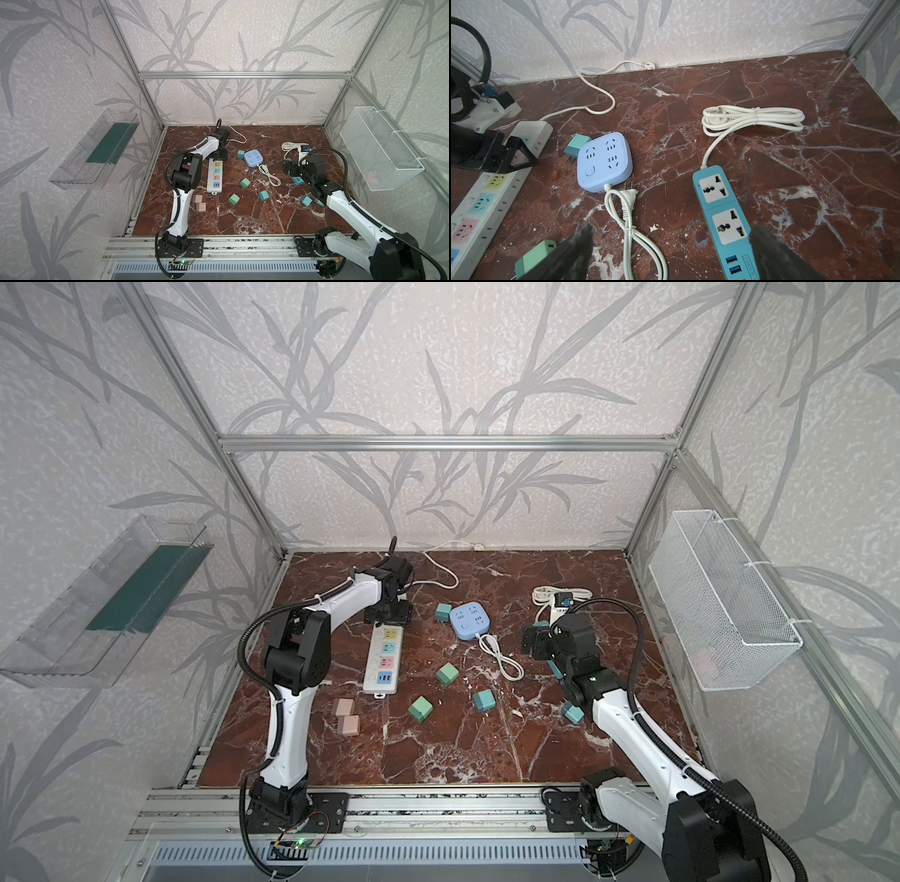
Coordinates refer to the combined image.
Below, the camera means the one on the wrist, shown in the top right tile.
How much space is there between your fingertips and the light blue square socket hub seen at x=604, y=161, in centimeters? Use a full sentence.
The straight-line distance between the gripper tips and the light blue square socket hub seen at x=604, y=161 is 23.3 cm.
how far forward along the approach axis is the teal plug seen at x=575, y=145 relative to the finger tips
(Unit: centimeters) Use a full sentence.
Only counting the approach direction, the teal plug seen at x=575, y=145 is forward of the fingertip plane by 23.6 cm.
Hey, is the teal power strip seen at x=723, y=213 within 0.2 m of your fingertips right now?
Yes.
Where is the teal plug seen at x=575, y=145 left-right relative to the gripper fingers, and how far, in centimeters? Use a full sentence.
The side-to-side move that centers the gripper on the teal plug seen at x=575, y=145 is 19.4 cm left.
